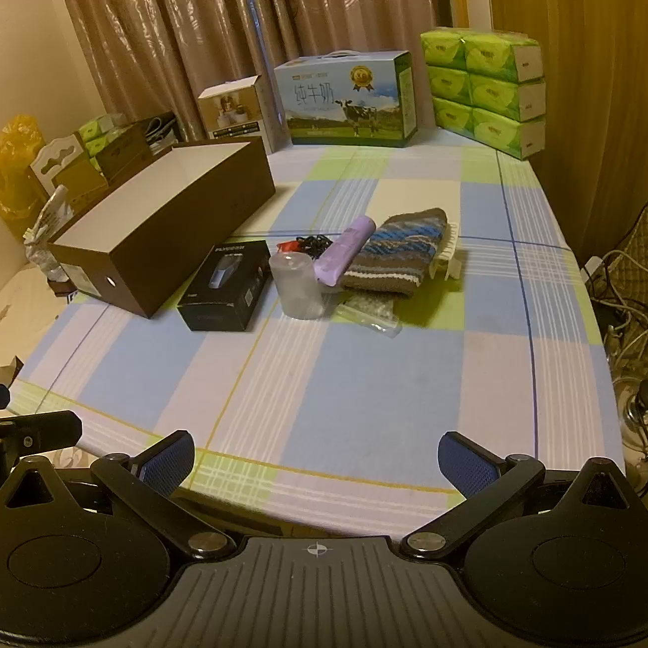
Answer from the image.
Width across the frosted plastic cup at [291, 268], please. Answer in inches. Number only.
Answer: 1.7
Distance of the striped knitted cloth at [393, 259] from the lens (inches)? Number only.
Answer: 15.3
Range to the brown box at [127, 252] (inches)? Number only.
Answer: 16.5
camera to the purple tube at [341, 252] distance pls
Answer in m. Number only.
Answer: 0.422
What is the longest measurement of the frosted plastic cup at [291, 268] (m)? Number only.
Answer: 0.079
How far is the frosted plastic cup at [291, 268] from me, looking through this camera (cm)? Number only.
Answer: 38.2
